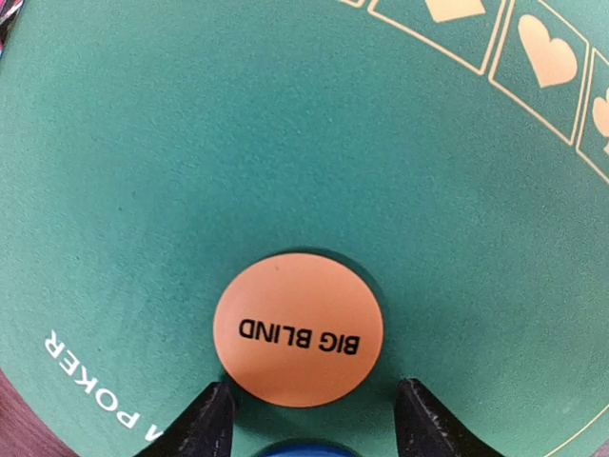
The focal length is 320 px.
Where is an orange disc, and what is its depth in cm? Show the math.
Pixel: (299, 319)
Edge pixels: (213, 330), (383, 330)
Span in pixels = 383 - 213 = 170 px
Physical span ~ 4.9 cm
Distance from the camera = focal length * physical span / span in pixels = 320 * 4.9 / 170 = 9.2 cm
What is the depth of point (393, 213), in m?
0.090
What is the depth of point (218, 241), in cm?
8.9
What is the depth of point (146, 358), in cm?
9.1
